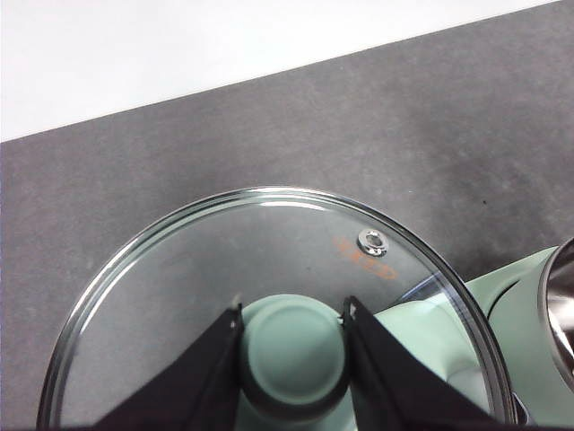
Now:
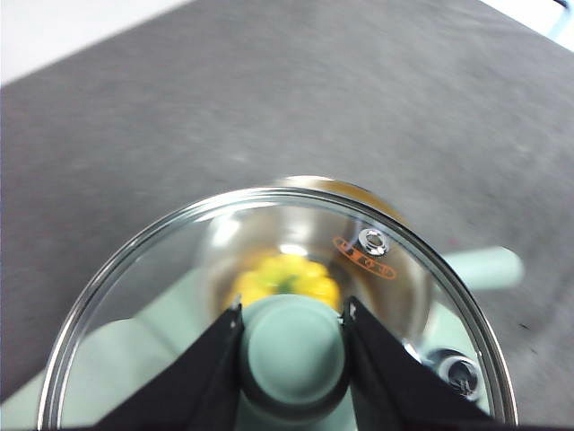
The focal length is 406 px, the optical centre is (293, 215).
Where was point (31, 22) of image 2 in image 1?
[352, 18]
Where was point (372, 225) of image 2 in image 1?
moved
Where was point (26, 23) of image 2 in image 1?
[348, 18]
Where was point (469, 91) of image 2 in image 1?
out of view
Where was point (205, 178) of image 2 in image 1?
[469, 195]
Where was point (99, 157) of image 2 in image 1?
[377, 149]
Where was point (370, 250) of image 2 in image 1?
moved
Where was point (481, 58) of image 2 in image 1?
out of view
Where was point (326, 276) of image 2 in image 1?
out of view
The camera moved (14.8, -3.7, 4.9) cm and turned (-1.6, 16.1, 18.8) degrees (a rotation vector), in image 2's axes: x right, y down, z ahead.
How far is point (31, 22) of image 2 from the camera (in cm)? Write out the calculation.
Same point in image 1: (352, 18)
Lens distortion: small
Corrected for the turn = (352, 18) rotated by (1.6, -16.1, -18.8) degrees = (168, 10)
Disparity in x = 168 - 31 = 137 px
Pixels from centre = 168 - 293 = -125 px
Depth = (focal length * move right - pixels from centre * move ahead) / disparity = (406 * 14.8 - (-125) * 4.9) / 137 = (6008.8 - (-612.5)) / 137 = 6621.3 / 137 = 48.3 cm
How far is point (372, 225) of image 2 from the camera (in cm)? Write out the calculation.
Same point in image 1: it moved, so can't triangulate
Depth ~ 17.0 cm
